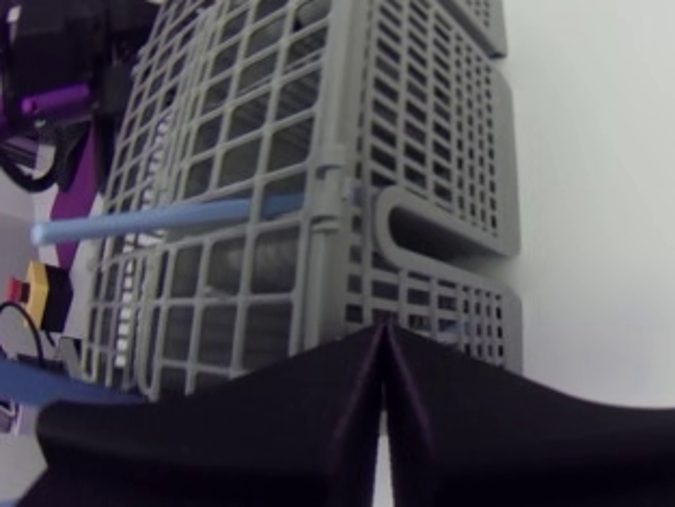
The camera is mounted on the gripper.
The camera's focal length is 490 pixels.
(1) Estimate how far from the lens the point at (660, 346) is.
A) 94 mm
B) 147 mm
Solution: B
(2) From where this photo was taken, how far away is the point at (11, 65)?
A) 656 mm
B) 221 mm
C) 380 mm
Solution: B
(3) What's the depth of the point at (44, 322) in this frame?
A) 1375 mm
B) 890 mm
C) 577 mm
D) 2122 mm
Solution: C
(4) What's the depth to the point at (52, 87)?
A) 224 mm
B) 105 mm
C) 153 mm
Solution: A
